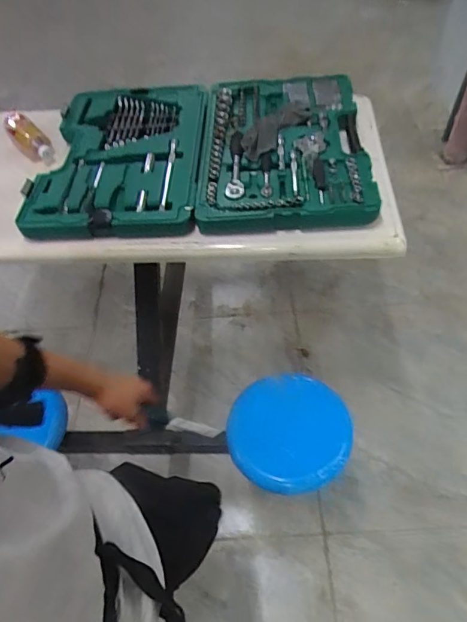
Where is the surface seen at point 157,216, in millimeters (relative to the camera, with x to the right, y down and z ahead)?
(-161, -200, 952)

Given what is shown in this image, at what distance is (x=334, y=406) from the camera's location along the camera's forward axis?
1045 mm

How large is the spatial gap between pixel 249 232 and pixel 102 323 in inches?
44.58

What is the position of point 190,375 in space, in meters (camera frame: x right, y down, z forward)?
(-0.152, 0.228, 1.591)

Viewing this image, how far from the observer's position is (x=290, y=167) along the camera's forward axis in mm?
1001

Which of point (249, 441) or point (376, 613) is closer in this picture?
point (249, 441)

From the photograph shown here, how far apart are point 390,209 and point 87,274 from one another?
55.23 inches

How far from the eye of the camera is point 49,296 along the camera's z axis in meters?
1.98

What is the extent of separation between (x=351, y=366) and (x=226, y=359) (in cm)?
45.4

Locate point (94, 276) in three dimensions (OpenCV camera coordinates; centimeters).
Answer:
(-59.6, -14.7, 192.0)

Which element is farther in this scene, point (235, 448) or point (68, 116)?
point (68, 116)

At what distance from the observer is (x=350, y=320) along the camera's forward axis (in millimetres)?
1698

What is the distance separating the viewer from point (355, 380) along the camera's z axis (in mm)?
1564

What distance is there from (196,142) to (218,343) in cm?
84.6

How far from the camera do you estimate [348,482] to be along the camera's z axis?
1.36 m

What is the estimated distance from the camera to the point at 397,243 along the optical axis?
89.9 cm

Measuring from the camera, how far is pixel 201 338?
69.35 inches

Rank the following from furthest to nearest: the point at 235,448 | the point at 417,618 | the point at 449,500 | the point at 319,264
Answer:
the point at 319,264 → the point at 449,500 → the point at 417,618 → the point at 235,448

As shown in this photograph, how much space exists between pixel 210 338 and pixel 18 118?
0.96 metres

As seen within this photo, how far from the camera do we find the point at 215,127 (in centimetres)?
109.4

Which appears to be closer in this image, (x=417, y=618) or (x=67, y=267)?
(x=417, y=618)

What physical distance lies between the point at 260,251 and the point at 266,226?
5.2cm

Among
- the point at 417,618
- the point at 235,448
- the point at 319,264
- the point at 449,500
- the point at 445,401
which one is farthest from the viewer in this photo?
the point at 319,264
